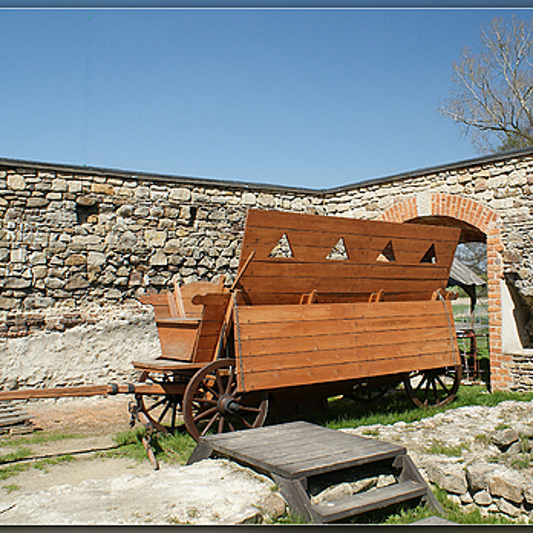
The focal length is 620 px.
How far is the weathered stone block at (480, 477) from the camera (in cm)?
450.4
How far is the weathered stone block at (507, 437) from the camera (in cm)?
530.5
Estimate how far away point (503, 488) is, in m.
4.318
